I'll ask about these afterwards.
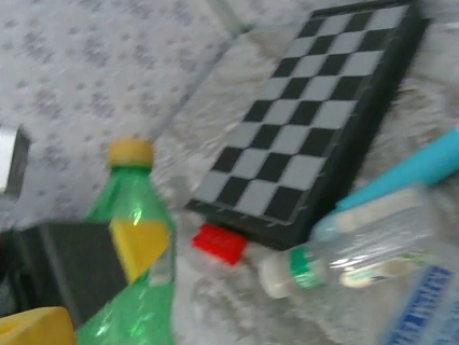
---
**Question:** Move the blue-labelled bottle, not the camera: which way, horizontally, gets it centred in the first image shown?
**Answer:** left

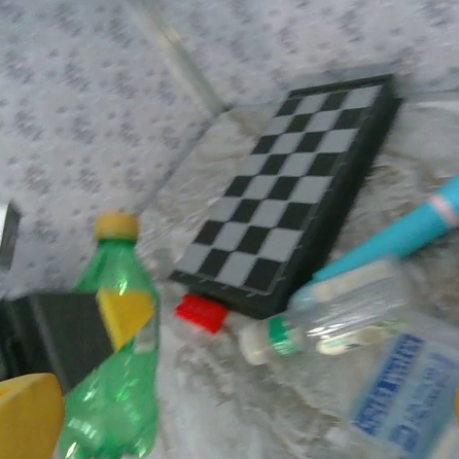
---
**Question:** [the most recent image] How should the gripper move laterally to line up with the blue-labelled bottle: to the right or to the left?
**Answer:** right

